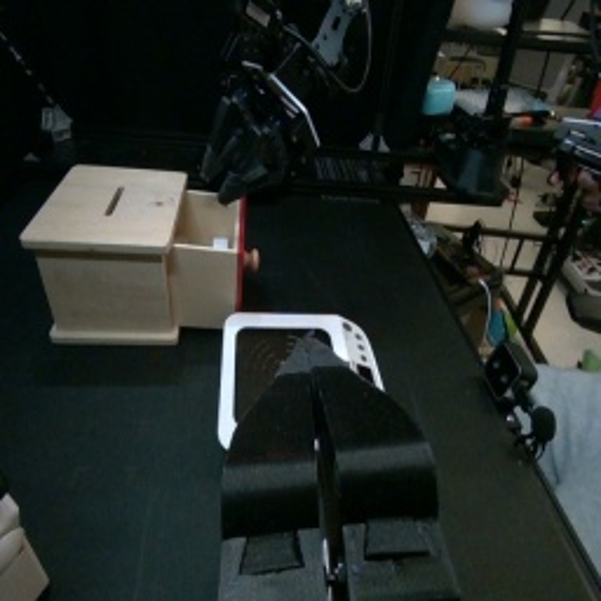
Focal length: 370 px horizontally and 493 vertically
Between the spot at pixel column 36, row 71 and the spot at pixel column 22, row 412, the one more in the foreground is the spot at pixel column 22, row 412.
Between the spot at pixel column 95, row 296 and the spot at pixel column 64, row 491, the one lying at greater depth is the spot at pixel column 95, row 296.
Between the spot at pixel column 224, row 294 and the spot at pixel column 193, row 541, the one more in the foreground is the spot at pixel column 193, row 541.
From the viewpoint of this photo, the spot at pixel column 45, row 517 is 13.1 inches away.
